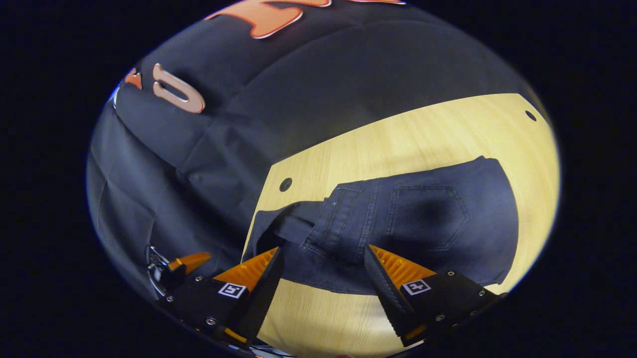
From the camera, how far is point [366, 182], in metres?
around 0.260 m

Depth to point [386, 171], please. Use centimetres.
around 29.8 cm

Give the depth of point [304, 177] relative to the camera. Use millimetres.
around 454 mm

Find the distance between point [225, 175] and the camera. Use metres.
around 0.594 m

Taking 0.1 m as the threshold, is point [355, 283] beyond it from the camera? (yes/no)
yes

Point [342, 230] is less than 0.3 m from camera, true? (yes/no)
yes

